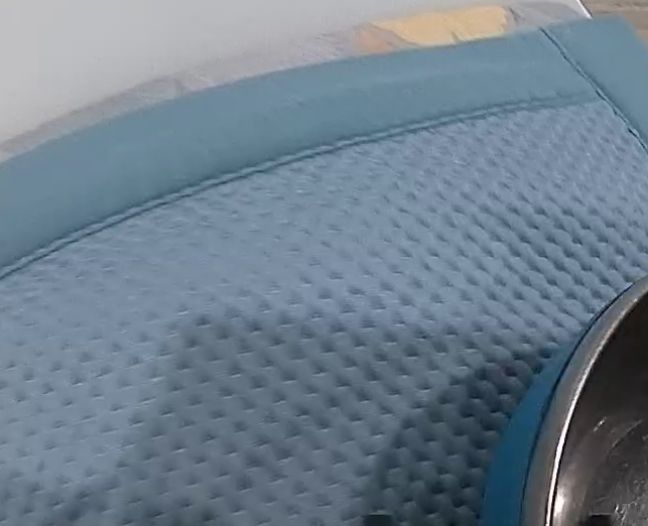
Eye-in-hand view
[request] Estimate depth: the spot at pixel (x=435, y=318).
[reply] 0.146 metres
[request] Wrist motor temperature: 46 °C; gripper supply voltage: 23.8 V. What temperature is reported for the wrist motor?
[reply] 46 °C
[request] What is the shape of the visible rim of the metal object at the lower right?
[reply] The visible rim is curved, like an arc of a circle.
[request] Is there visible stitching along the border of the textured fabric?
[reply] Yes, a line of stitching is visible along the border.
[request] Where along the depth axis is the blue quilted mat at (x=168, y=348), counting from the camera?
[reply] 0.138 metres
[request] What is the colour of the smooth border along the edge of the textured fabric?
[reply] Teal blue
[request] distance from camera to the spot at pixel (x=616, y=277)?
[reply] 0.153 metres
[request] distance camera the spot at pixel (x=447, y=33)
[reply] 0.199 metres
